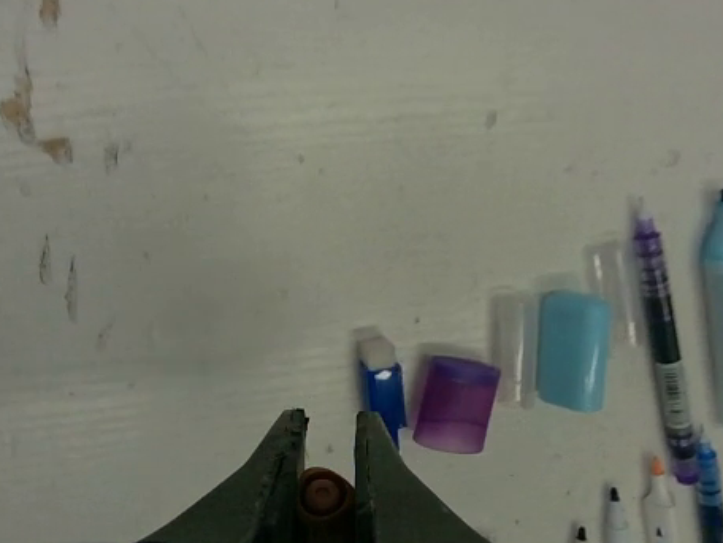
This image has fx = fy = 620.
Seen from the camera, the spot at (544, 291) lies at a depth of 8.8 in.
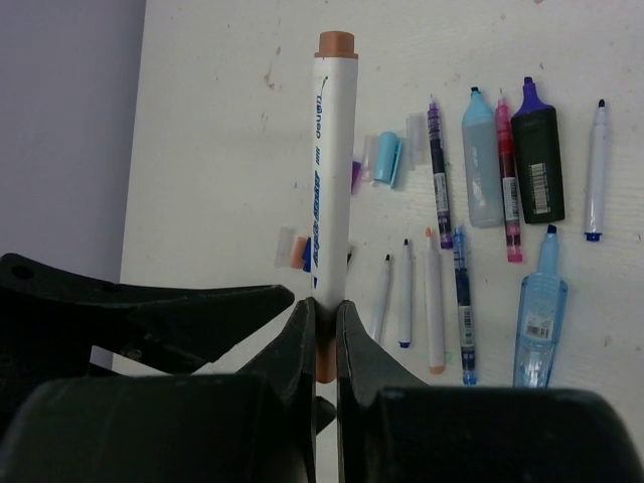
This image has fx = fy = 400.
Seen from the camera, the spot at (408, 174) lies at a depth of 12.8 in.
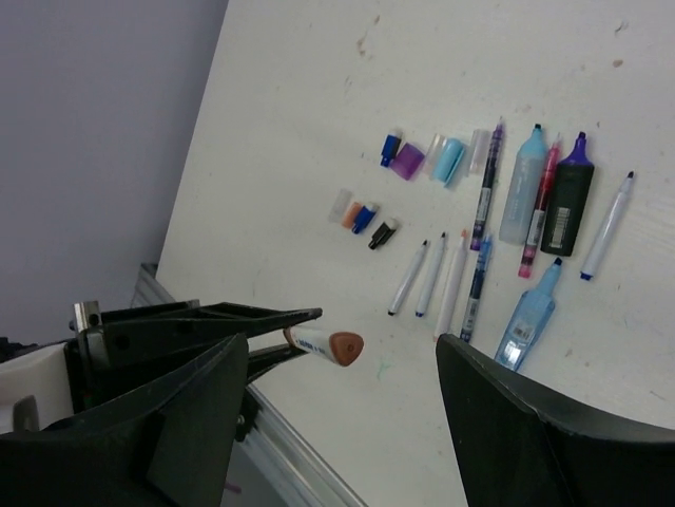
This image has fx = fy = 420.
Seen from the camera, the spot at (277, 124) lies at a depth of 22.0 in.
